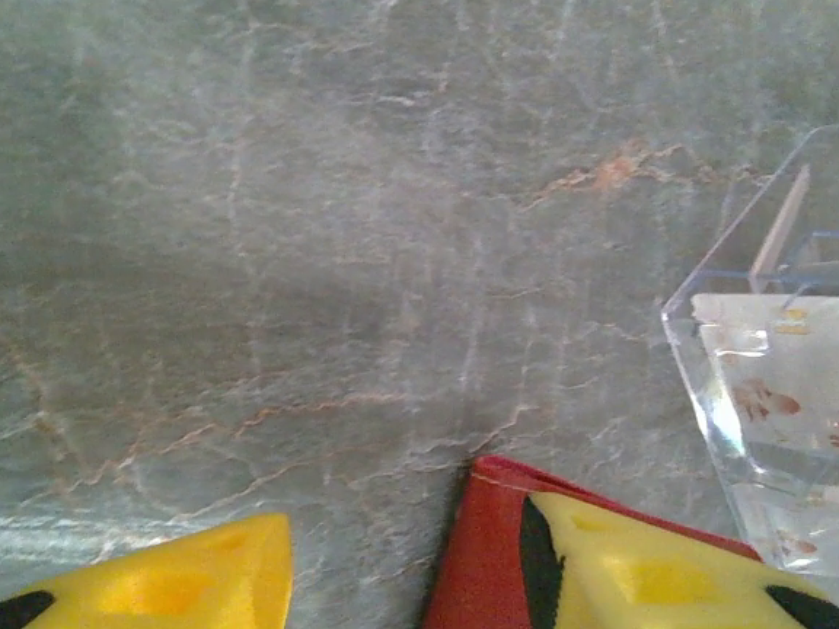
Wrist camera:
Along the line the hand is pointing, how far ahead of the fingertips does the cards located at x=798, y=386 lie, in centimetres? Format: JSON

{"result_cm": 10}

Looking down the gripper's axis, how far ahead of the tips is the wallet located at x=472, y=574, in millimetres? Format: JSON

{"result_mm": 35}

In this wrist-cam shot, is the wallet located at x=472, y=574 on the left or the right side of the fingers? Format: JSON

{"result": "right"}

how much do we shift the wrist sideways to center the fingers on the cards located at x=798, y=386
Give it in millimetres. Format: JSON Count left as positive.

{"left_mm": -137}

